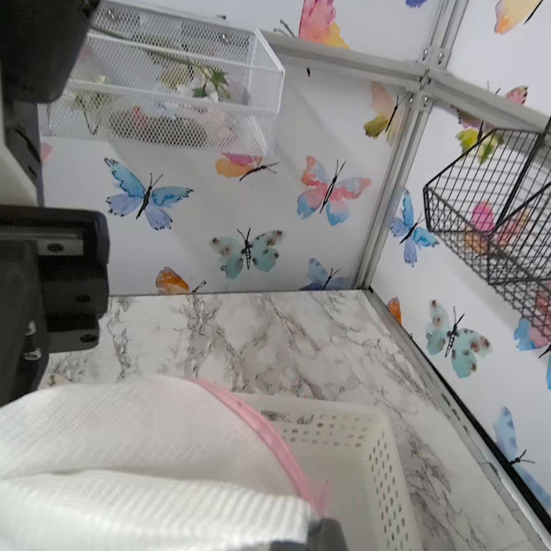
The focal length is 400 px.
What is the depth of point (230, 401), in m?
0.117
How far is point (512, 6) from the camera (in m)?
0.540
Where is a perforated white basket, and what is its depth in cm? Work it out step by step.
Position in the image: (177, 81)
Endpoints: (160, 145), (175, 14)
Span in the image = sqrt((175 - 160)**2 + (145 - 14)**2) = 132 px
Real span ~ 16.7 cm
Distance from the camera = focal length * real span / span in the image = 400 * 16.7 / 132 = 50.6 cm
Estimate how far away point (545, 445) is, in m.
0.552
